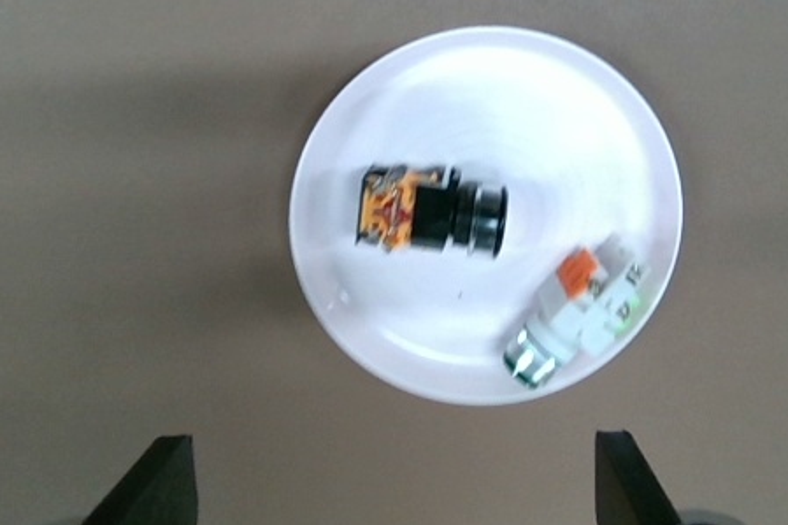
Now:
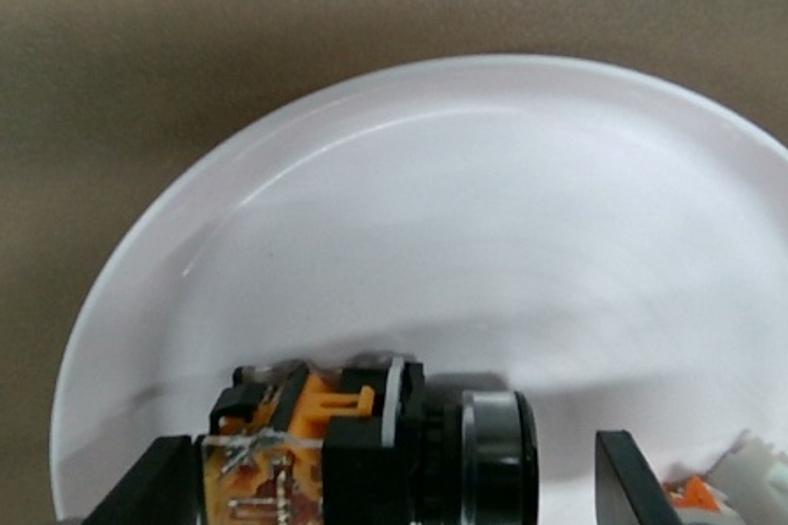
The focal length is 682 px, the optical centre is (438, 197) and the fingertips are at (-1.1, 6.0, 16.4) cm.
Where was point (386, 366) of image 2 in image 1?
[443, 171]
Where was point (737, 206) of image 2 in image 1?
[616, 117]
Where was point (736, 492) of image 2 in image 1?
[604, 257]
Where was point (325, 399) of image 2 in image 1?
[416, 174]
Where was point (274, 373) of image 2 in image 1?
[391, 166]
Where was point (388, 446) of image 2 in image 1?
[444, 189]
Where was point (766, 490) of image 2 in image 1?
[617, 255]
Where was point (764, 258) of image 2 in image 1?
[628, 146]
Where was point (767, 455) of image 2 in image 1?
[622, 243]
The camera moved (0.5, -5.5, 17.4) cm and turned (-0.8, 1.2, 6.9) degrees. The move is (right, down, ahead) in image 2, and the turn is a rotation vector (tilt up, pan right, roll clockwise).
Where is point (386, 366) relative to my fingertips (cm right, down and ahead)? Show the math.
Same point in image 1: (443, 171)
Lens distortion: small
Without the rotation = (443, 171) rotated by (0.8, -1.2, -6.9) degrees = (425, 162)
Parallax in y = 162 − 366 = -204 px
Pixels from centre = 162 − 197 = -35 px
Depth = (focal length × move down − pixels from centre × move ahead) / parallax = (682 × (-5.5) − (-35) × 17.4) / (-204) = (-3751 − (-609)) / (-204) = -3142 / (-204) = 15.4 cm
Right of the camera = (x − centre x) × depth / focal length = (386 − 438) × 15.4 / 682 = -1.2 cm
Down from the camera = (y − centre y) × depth / focal length = (366 − 197) × 15.4 / 682 = 3.8 cm
From the fingertips = (right, down, depth) − fingertips = (-1.2, 3.8, 15.4) − (-1.1, 6.0, 16.4) = (-0.1, -2.2, -1.0) cm
If I closed now, would that point be between the fingertips? no
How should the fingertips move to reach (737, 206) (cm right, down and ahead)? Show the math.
Same point in image 1: (616, 117)
Lens distortion: small
Without the rotation = (616, 117) rotated by (0.8, -1.2, -6.9) degrees = (590, 88)
Parallax in x = 590 − 737 = -147 px
Pixels from centre = 590 − 438 = 152 px
Depth = (focal length × move right − pixels from centre × move ahead) / parallax = (682 × 0.5 − 152 × 17.4) / (-147) = (341 − 2644.8) / (-147) = -2303.8 / (-147) = 15.7 cm
Right of the camera = (x − centre x) × depth / focal length = (737 − 438) × 15.7 / 682 = 6.9 cm
Down from the camera = (y − centre y) × depth / focal length = (206 − 197) × 15.7 / 682 = 0.2 cm
From the fingertips = (right, down, depth) − fingertips = (6.9, 0.2, 15.7) − (-1.1, 6.0, 16.4) = (8.0, -5.8, -0.7) cm
If I closed now, would that point be between the fingertips? no
